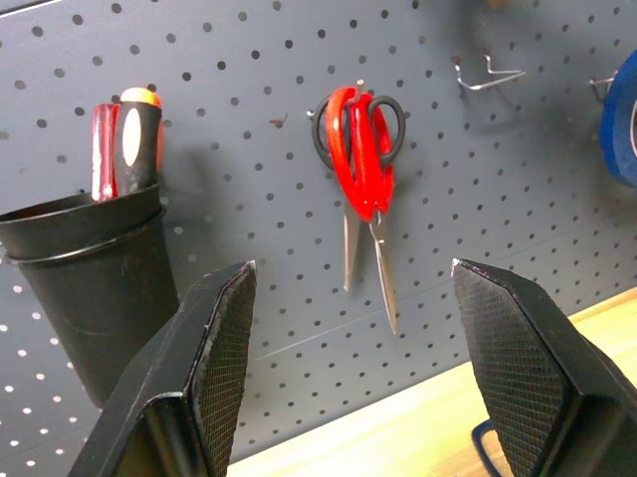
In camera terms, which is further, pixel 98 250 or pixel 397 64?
pixel 397 64

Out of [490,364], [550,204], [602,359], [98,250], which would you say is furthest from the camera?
[550,204]

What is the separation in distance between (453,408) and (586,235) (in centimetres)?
21.6

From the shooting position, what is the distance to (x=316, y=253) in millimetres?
324

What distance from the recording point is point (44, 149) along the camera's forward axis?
259mm

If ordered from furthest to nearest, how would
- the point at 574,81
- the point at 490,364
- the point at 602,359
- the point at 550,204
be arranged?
1. the point at 550,204
2. the point at 574,81
3. the point at 490,364
4. the point at 602,359

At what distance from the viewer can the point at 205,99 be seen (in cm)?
27.0

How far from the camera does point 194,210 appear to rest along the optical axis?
0.291 metres

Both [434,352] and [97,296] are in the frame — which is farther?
[434,352]

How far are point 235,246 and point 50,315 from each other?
134 mm

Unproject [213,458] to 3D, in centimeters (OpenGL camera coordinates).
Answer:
(-1.8, -3.9, -6.8)

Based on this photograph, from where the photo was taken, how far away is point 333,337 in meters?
0.358

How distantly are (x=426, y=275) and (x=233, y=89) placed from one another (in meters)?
0.227

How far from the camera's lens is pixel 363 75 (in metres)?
0.286

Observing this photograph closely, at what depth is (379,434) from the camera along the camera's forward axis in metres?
0.355

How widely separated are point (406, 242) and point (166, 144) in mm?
207

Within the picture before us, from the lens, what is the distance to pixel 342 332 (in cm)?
35.8

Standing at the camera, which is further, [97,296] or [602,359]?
[97,296]

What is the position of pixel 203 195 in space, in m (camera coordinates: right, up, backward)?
(-0.083, 0.033, -0.289)

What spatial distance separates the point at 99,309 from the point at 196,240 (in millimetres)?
110

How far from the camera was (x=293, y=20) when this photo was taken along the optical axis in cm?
26.5

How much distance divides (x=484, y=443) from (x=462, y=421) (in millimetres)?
26

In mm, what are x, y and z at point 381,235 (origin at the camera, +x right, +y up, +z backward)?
(45, 3, -270)
